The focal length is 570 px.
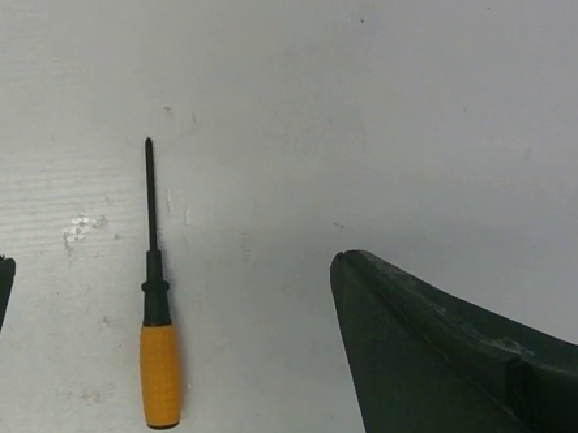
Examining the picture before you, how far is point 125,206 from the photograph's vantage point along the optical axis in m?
0.320

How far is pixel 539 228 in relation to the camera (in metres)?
0.362

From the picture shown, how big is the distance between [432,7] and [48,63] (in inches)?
9.08

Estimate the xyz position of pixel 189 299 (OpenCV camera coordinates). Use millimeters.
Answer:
(-58, 48, 326)

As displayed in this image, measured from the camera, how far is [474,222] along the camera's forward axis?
355 millimetres

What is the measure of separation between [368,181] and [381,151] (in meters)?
0.019

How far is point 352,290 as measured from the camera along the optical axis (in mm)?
138

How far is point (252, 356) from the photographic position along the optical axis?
332mm

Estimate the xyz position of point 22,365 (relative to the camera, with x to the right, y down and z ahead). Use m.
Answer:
(-0.153, 0.087, 0.310)

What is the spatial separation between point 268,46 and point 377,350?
0.814ft

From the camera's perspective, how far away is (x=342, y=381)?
13.44 inches

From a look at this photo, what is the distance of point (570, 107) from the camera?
1.198 feet

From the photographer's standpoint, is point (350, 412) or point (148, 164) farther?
point (350, 412)

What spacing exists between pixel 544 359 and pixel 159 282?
25.5 centimetres

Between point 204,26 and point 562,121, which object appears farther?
point 562,121

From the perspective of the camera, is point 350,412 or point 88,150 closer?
point 88,150

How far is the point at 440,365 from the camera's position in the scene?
0.096 metres

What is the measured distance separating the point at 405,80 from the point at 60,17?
0.682 ft

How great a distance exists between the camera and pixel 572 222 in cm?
36.5

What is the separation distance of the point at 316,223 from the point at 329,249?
0.055ft

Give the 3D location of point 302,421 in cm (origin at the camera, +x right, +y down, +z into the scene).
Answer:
(0.6, 11.7, 33.7)
